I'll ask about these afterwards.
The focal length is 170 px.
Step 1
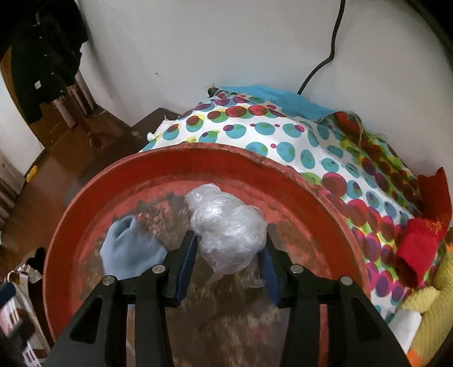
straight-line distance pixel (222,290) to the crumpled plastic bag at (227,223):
2.9 inches.
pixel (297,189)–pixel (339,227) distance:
1.9 inches.
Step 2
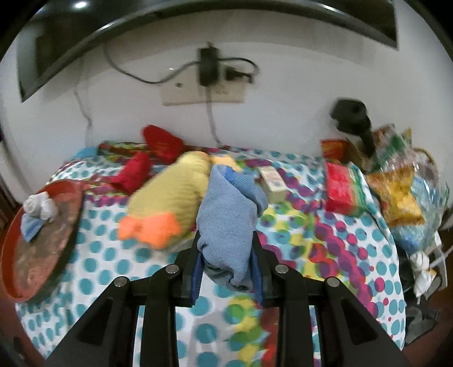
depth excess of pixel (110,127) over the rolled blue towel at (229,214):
10.7 inches.
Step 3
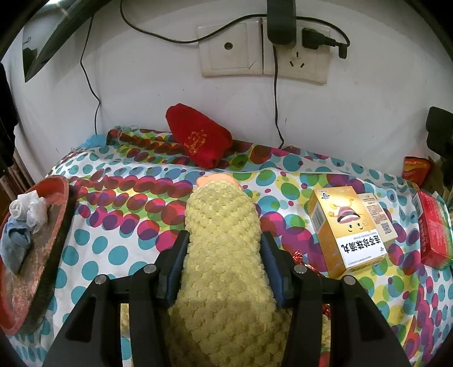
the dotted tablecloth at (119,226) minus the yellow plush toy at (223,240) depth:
3.0 inches.
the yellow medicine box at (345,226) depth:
4.7 inches.
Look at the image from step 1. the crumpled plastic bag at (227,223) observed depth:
3.8 inches.
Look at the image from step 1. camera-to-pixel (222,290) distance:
5.1 inches.
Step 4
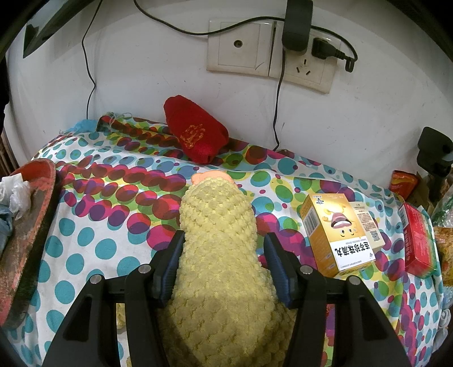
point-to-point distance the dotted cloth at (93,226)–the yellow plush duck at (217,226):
5.7 inches.
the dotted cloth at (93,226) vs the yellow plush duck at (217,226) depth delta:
1.6 inches.
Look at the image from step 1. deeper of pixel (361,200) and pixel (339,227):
Pixel (361,200).
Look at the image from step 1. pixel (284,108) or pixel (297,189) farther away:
Pixel (284,108).
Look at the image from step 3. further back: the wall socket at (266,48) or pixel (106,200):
Pixel (106,200).
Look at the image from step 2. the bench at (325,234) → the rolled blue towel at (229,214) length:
7.8 inches.
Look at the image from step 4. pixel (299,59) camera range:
6.2 inches.
